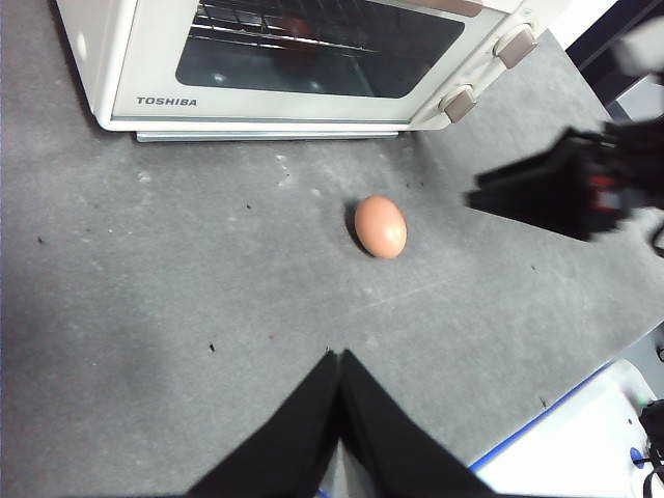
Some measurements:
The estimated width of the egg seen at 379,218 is 47 millimetres.
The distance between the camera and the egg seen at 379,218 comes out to 414 millimetres.
